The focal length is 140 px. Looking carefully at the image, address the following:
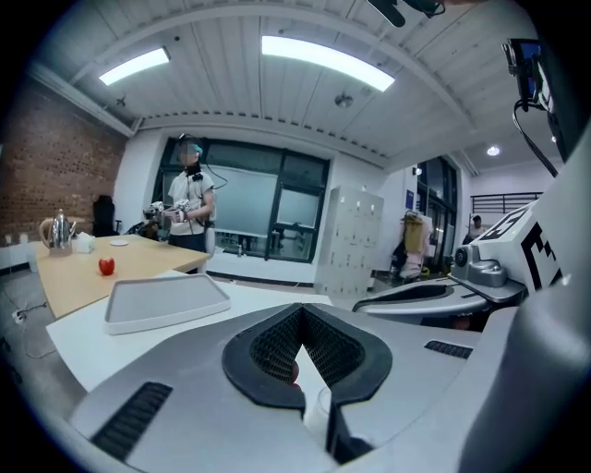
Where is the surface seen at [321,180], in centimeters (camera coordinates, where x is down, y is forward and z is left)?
(-109.8, 279.2, -46.2)

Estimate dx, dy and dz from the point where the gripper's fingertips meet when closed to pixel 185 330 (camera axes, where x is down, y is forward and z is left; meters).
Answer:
(0.195, 0.144, 0.301)

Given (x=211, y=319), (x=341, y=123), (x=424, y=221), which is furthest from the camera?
(x=424, y=221)

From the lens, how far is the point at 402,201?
9.282ft

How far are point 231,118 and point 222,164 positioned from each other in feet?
2.905

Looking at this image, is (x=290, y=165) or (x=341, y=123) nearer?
(x=341, y=123)

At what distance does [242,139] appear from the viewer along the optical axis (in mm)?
2291

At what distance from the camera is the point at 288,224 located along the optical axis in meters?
2.682

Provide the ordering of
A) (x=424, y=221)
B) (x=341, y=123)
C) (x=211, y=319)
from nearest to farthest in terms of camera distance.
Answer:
(x=211, y=319) < (x=341, y=123) < (x=424, y=221)

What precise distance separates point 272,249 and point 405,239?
2.687 meters

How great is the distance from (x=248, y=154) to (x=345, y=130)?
186.4 centimetres

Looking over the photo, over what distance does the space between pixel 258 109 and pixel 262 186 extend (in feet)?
4.425

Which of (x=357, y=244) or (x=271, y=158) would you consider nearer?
(x=357, y=244)

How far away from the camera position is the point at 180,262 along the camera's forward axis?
2.185 ft

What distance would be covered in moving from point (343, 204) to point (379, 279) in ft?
5.635

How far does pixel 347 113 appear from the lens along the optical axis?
1625 millimetres

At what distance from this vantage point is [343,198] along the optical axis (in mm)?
2053

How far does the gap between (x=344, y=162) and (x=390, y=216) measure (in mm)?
1548

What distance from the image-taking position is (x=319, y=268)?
2.395 meters

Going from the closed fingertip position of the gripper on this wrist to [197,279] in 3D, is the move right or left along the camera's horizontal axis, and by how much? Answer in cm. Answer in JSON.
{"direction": "left", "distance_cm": 44.7}

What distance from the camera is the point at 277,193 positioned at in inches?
101.23

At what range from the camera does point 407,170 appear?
279.4 centimetres

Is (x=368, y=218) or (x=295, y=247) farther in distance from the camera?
(x=295, y=247)

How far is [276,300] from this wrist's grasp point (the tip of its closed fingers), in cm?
47.7

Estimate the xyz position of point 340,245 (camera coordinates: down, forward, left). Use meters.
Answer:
(0.187, 2.108, -0.629)

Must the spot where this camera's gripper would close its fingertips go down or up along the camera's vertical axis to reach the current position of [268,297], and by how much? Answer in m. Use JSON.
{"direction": "down", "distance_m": 0.211}

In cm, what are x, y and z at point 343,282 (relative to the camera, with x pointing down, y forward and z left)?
(81.4, 218.6, -73.4)
